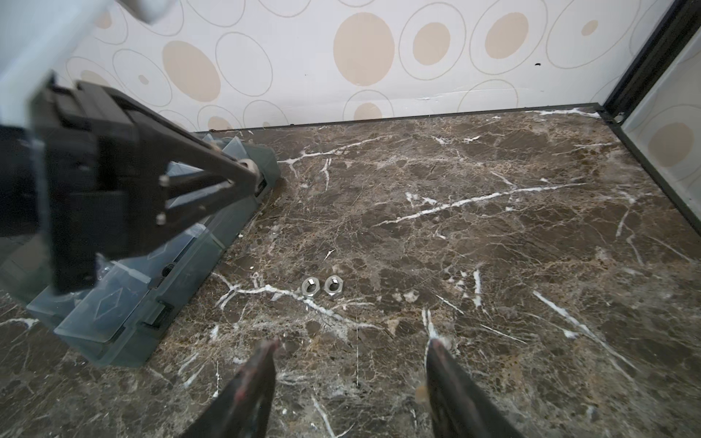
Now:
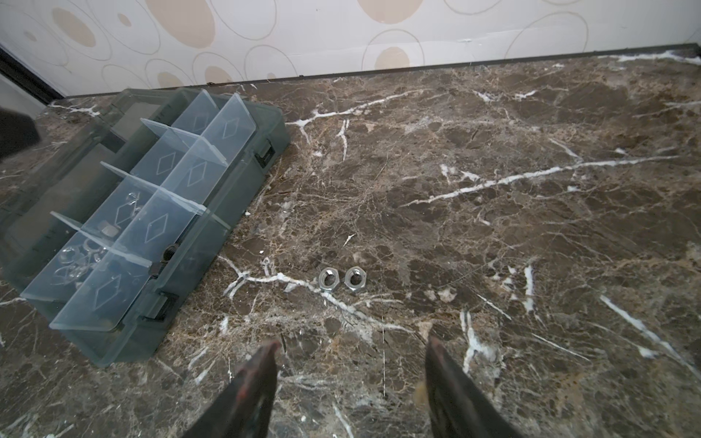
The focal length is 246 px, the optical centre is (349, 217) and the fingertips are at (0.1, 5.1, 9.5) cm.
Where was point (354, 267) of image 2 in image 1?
[332, 276]
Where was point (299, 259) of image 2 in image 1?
[285, 272]
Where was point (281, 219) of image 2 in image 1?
[270, 240]
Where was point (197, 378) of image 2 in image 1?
[186, 382]
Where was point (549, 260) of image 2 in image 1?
[492, 264]
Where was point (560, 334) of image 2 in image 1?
[503, 323]
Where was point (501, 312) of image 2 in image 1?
[455, 308]
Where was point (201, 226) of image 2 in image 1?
[198, 245]
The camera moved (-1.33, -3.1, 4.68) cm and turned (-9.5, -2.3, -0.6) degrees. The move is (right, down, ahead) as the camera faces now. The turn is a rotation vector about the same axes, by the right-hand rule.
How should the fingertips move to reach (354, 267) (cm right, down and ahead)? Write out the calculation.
In image 1: (332, 276)
Lens distortion: small
Corrected for the turn = (332, 276) rotated by (9.5, 2.3, 0.6) degrees = (342, 234)
Shift in y = 234 - 267 = -33 px
Pixels from centre = 234 - 217 = 17 px
Depth = (focal length * move down - pixels from centre * move ahead) / shift = (246 * (-3.1) - 17 * 4.68) / (-33) = (-762.6 - 79.56) / (-33) = -842.16 / (-33) = 25.5 cm
Right of the camera: about 0.5 cm
Down from the camera: about 4.9 cm
From the fingertips = (right, down, depth) - fingertips = (0.5, 4.9, 25.5) - (0.1, 5.1, 9.5) = (0.4, -0.2, 16.0) cm
Between the fingers? no
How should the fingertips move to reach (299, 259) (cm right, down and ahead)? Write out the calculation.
In image 1: (285, 272)
Lens distortion: small
Corrected for the turn = (285, 272) rotated by (9.5, 2.3, 0.6) degrees = (296, 229)
Shift in y = 229 - 259 = -30 px
Pixels from centre = 229 - 217 = 12 px
Depth = (focal length * move down - pixels from centre * move ahead) / shift = (246 * (-3.1) - 12 * 4.68) / (-30) = (-762.6 - 56.16) / (-30) = -818.76 / (-30) = 27.3 cm
Right of the camera: about -5.6 cm
Down from the camera: about 4.4 cm
From the fingertips = (right, down, depth) - fingertips = (-5.6, 4.4, 27.3) - (0.1, 5.1, 9.5) = (-5.7, -0.7, 17.8) cm
Between the fingers? no
